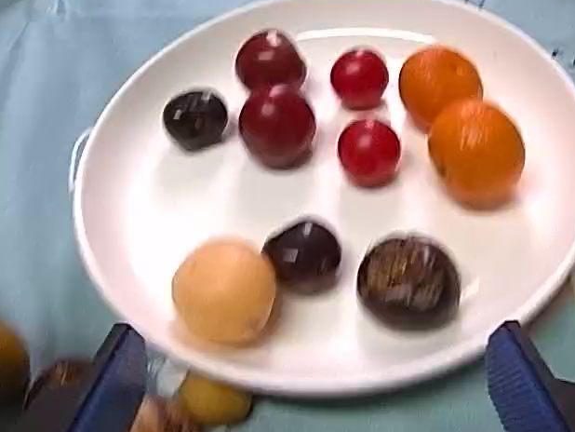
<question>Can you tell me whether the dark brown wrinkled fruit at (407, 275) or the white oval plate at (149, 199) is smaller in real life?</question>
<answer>dark brown wrinkled fruit</answer>
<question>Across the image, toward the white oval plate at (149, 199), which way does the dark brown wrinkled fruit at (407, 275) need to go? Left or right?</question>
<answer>left</answer>
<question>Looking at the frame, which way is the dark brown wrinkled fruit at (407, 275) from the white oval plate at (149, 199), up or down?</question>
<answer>down</answer>
